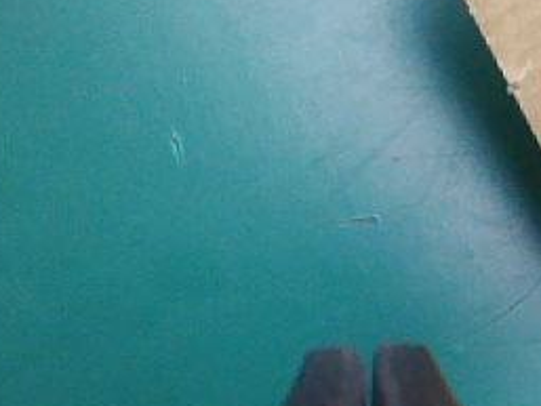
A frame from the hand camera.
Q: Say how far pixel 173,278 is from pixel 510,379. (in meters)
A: ~0.087 m
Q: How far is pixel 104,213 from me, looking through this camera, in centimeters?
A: ~26.5 cm
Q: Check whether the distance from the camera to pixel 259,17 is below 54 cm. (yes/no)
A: Yes
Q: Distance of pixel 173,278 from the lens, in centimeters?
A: ~26.3 cm
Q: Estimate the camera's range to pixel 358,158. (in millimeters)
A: ~258 mm
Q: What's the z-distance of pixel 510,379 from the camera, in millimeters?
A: ~255 mm
